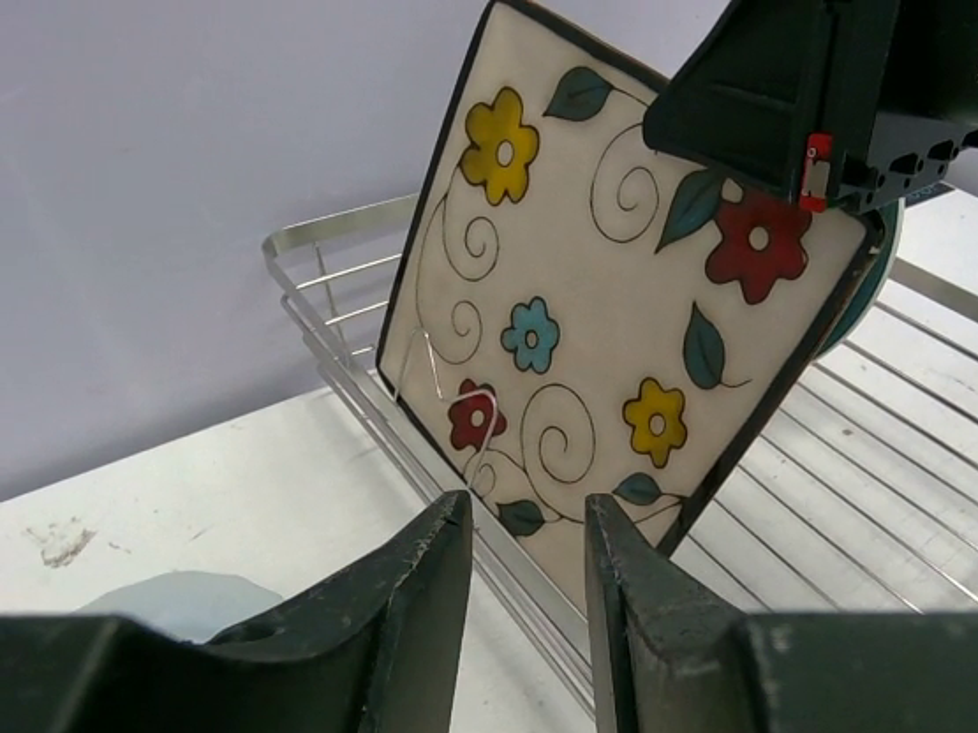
Along the direction of approach, how far does the dish rack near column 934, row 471 lie ahead of the tips, in cm? Spell it out. Answer: Seventeen centimetres.
whats the distance to the square floral plate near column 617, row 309 from the gripper fingers
Give it in cm. Spell it out. Answer: Sixteen centimetres.
Would you need to slide right to line up with the dish rack? True or false? Answer: True.
